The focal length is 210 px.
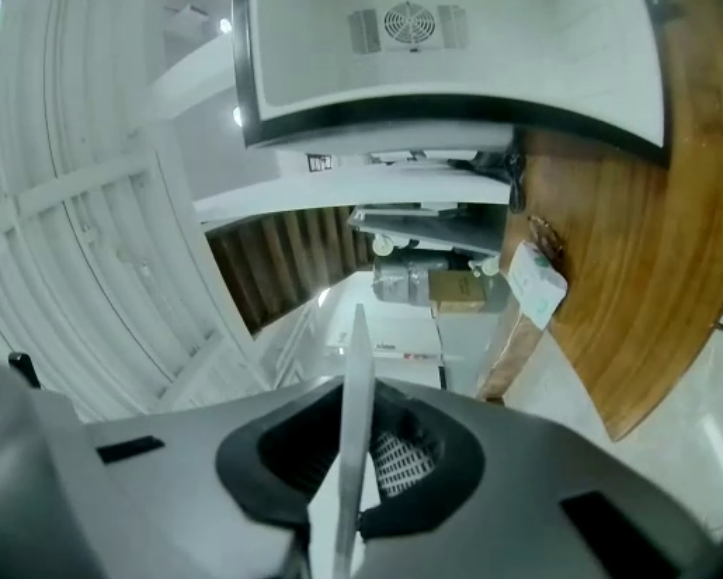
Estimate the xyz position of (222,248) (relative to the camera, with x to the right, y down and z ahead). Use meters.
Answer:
(-1.394, -0.405, 1.871)

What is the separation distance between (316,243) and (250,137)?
2698mm

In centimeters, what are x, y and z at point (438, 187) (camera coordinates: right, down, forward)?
(46.1, -59.8, 114.2)

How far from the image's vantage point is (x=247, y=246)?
2.13 m

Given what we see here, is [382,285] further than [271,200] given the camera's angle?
Yes

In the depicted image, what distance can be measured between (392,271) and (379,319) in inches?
83.71

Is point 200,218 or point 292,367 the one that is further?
point 292,367

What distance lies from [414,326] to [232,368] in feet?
10.61

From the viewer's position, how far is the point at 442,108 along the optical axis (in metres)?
0.13

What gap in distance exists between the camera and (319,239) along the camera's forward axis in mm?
2750

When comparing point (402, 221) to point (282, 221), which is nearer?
point (402, 221)

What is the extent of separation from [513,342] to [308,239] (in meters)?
2.51

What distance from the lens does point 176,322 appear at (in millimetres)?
1566

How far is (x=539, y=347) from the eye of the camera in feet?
4.40

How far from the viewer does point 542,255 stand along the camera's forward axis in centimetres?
40.7

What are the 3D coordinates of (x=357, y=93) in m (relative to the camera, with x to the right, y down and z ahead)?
(-0.002, -0.159, 0.134)

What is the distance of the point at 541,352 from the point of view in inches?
51.95

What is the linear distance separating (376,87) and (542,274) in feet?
1.50

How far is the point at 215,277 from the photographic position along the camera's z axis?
1.74 metres

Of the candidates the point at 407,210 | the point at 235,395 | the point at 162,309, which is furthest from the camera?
the point at 235,395

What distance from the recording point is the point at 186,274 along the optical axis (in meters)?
1.55

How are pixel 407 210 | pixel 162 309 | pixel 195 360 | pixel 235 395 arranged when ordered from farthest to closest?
1. pixel 235 395
2. pixel 195 360
3. pixel 162 309
4. pixel 407 210

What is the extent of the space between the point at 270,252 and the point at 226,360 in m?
1.39
